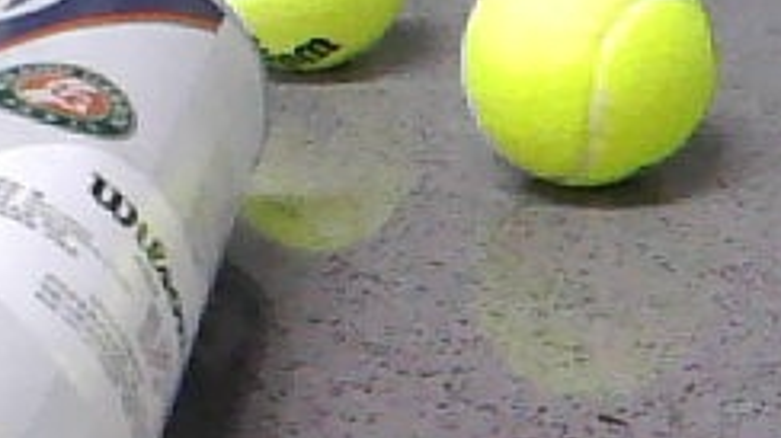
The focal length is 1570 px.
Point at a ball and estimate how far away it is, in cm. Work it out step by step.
Pixel: (590, 71)
Opposite edges: (462, 60), (715, 60)
Span in the image = 715 - 462 = 253 px
Actual span: about 6.5 cm
Distance = focal length * actual span / span in the image = 1570 * 6.5 / 253 = 40.3 cm
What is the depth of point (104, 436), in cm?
23.0
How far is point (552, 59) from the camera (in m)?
0.390
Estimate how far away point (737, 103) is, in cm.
48.5
